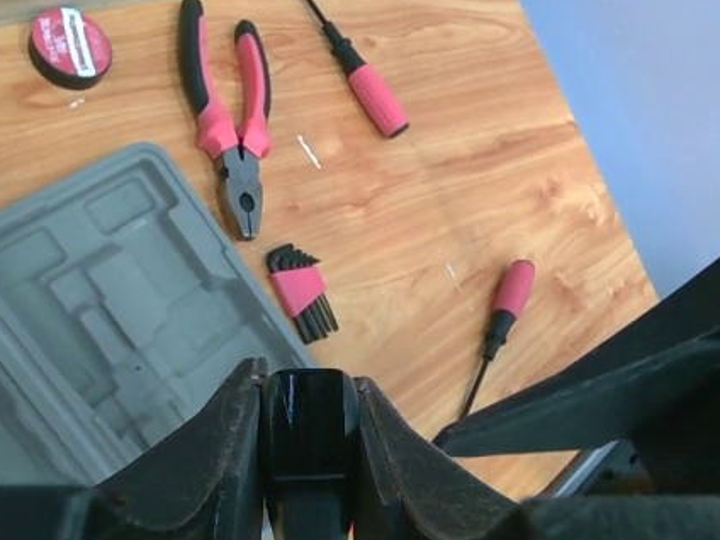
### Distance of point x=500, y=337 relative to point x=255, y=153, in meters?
0.230 m

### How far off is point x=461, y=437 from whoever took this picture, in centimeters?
19.0 cm

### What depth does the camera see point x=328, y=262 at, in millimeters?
433 mm

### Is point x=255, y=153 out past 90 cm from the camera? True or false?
false

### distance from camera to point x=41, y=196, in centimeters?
29.8 cm

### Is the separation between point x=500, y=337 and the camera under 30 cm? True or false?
false

